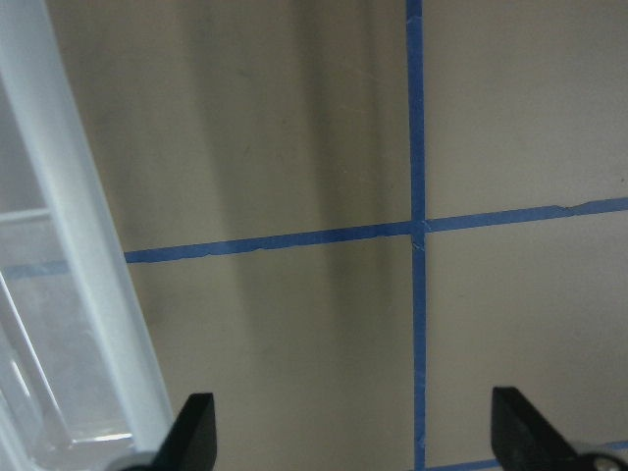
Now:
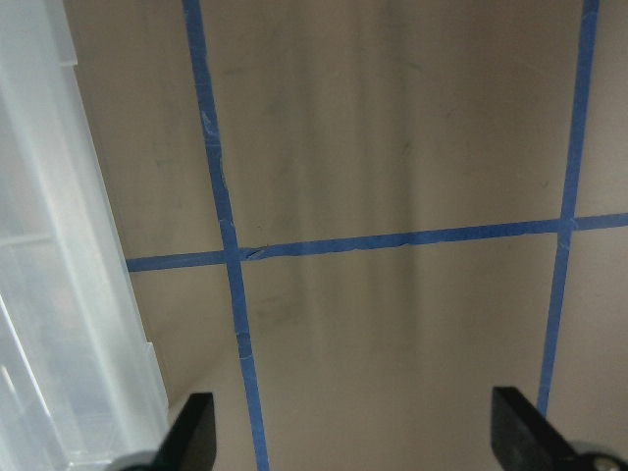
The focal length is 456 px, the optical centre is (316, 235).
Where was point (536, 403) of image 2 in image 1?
[413, 403]
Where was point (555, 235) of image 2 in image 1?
[409, 236]
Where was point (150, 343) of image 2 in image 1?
[15, 351]
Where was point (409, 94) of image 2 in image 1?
[242, 101]
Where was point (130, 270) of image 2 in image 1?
out of view
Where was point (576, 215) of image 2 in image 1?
[427, 217]
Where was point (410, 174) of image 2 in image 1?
[254, 179]
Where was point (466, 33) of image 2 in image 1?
[291, 40]
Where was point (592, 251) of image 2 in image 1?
[448, 252]
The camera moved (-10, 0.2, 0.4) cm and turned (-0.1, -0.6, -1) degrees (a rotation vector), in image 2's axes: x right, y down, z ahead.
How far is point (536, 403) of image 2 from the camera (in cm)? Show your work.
Same point in image 1: (413, 403)
Lens distortion: small
With the camera's turn undone = (413, 403) rotated by (0.1, 0.6, 1) degrees = (415, 404)
Parallax in x = 415 - 536 = -121 px
Pixels from centre = 415 - 316 = 99 px
Depth = (focal length · move right - pixels from centre · move ahead) / parallax = (456 · (-10) - 99 · 0.4) / (-121) = (-4560 - 39.6) / (-121) = -4599.6 / (-121) = 38.0 cm
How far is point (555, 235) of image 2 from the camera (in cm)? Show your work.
Same point in image 1: (409, 236)
Lens distortion: small
With the camera's turn undone = (409, 236) rotated by (0.1, 0.6, 1) degrees = (414, 237)
Parallax in x = 414 - 555 = -141 px
Pixels from centre = 414 - 316 = 98 px
Depth = (focal length · move right - pixels from centre · move ahead) / parallax = (456 · (-10) - 98 · 0.4) / (-141) = (-4560 - 39.2) / (-141) = -4599.2 / (-141) = 32.6 cm
